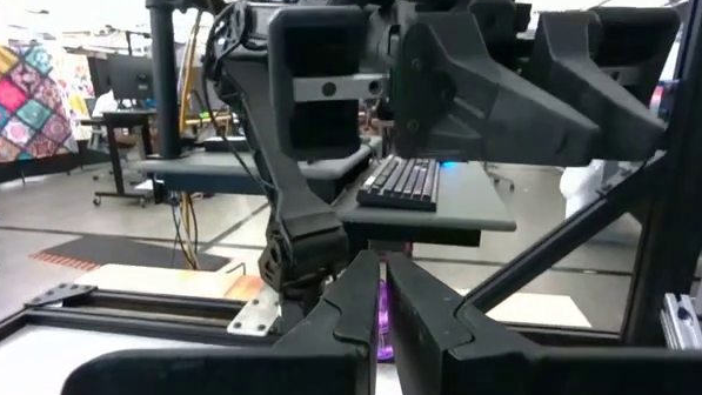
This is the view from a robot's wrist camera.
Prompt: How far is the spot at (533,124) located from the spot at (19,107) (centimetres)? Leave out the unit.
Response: 626.4

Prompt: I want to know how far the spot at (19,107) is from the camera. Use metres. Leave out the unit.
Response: 4.658

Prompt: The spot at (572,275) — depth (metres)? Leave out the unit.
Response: 2.405

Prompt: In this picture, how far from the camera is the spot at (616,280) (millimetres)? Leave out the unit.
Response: 2354

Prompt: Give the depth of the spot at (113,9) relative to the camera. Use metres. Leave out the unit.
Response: 4.602

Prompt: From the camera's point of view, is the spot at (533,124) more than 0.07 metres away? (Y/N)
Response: Y

